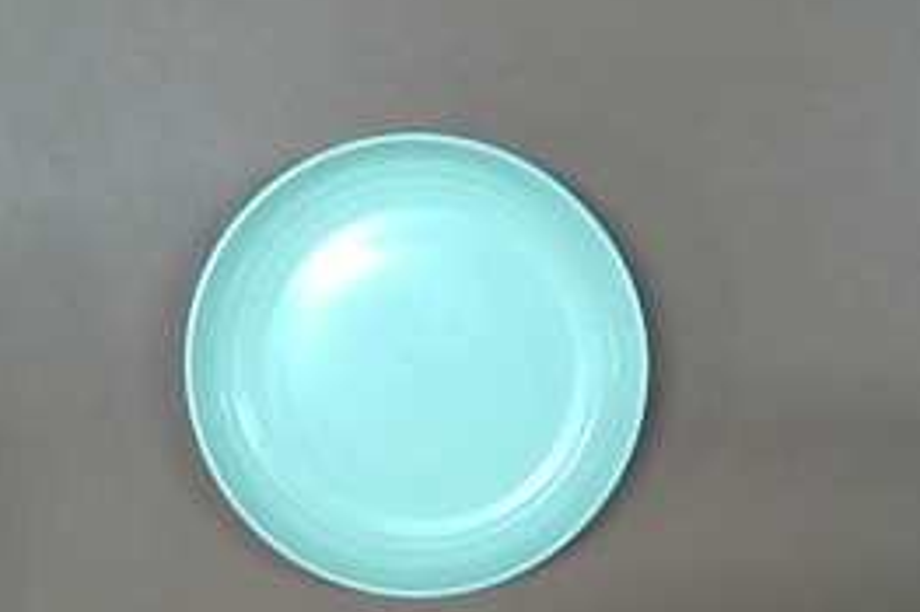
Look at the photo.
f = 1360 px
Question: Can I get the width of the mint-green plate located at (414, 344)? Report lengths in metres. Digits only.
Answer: 0.197

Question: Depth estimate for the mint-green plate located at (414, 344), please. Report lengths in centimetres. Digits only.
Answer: 60.1

